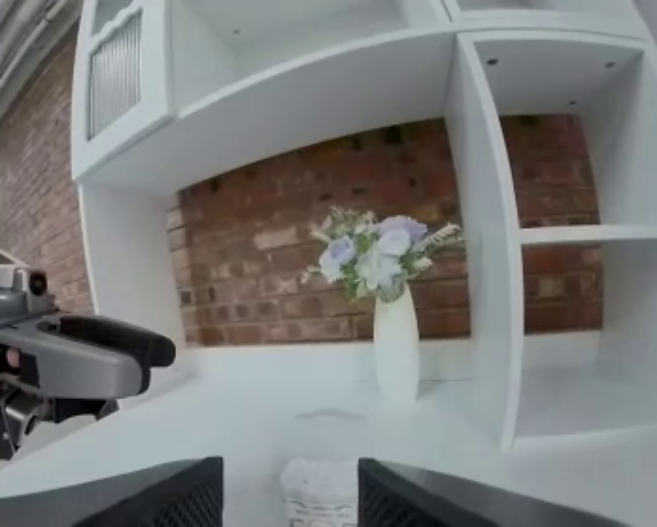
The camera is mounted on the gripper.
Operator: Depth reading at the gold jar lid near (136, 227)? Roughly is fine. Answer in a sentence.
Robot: I can't answer that: there isn't a gold jar lid in the photo.
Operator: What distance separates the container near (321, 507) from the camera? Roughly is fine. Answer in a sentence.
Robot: It's 17 cm away.
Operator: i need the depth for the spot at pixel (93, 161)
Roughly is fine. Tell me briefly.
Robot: Looks like 44 cm.
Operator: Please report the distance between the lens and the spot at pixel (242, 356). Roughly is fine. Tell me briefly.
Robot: About 64 cm from the camera.
